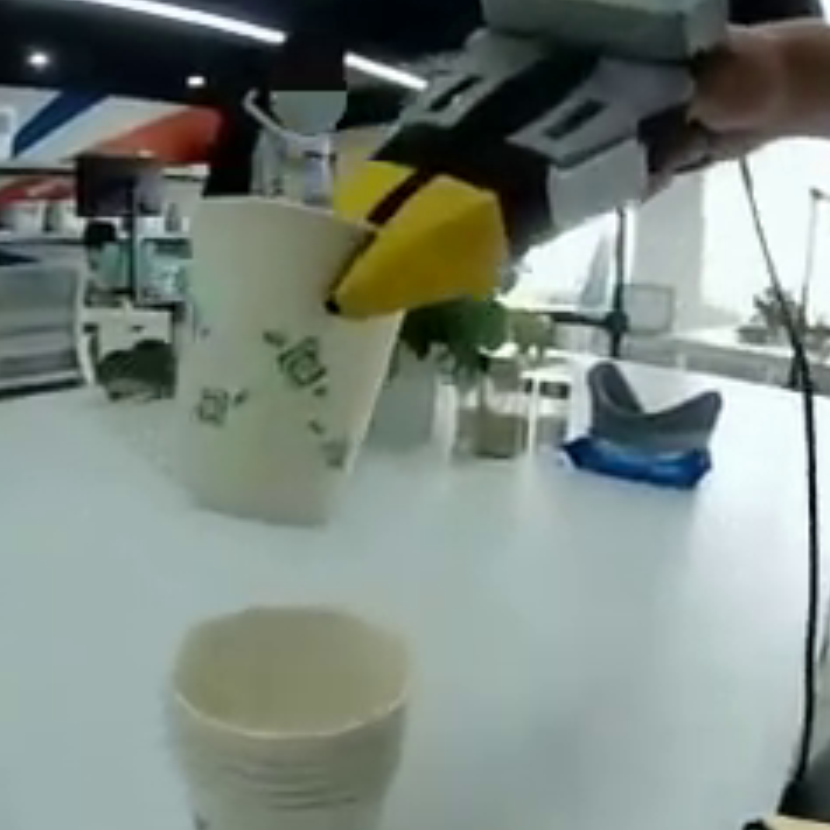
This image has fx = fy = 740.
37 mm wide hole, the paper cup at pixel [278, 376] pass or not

No.

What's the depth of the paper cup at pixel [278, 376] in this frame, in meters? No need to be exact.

0.19 m or so.

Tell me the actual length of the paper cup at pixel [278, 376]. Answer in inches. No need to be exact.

My estimate is 3 in.

